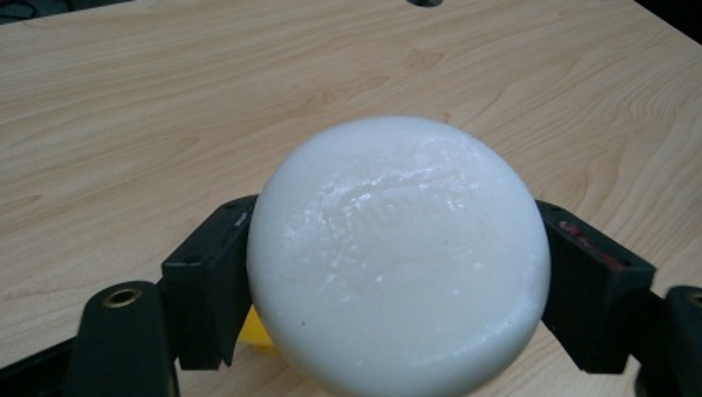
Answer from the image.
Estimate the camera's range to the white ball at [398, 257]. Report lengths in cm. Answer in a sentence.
Along the camera's viewing axis, the white ball at [398, 257] is 7.2 cm out.
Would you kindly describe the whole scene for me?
A black gripper is holding a smooth, rounded white object with a slightly shiny, marked surface. Behind it is a light tabletop with a wood-grain pattern, and a small part of something yellow peeks out from behind the white object.
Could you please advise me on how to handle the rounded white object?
Please hold it evenly from both sides with a gentle but steady grip, as its smooth, curved surface could slip.
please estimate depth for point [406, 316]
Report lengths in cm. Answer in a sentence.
From where the picture was taken, point [406, 316] is about 6.8 cm away.
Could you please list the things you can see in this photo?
I can see a rounded white object, two black gripper fingers, a bit of something yellow and a wooden-looking tabletop.
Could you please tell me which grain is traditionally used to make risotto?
Short-grain rice, such as Arborio.
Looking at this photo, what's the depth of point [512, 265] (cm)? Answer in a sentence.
Point [512, 265] sits 7.3 cm from the camera.
